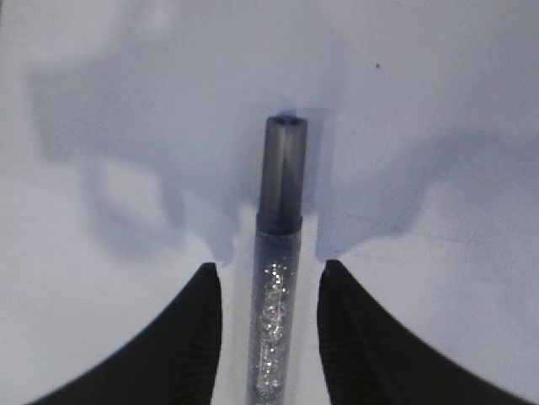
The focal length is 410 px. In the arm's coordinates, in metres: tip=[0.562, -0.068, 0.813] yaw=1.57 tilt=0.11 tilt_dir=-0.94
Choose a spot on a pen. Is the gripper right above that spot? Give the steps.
Pen: pixel (278, 288)
Spot straight below the gripper: (268, 261)
Gap right in the picture: about 0.003 m
Gap up in the picture: about -0.010 m
Picture right, in the arm's axes = (cos(yaw), sin(yaw)) = (cos(1.57), sin(1.57)) = (0.001, 1.000)
Picture up, in the arm's axes = (-sin(yaw), cos(yaw)) = (-1.000, 0.001)
Move = gap right * picture right + gap up * picture up = 0.003 * (0.001, 1.000) + (-0.010) * (-1.000, 0.001) = (0.010, 0.003) m
New position = tip + move = (0.562, -0.068) + (0.010, 0.003) = (0.572, -0.065) m
Length of the move = sqrt(0.010^2 + 0.003^2) = 0.010 m
Lined up (within 0.02 m)? 0.010 < 0.02, so yes
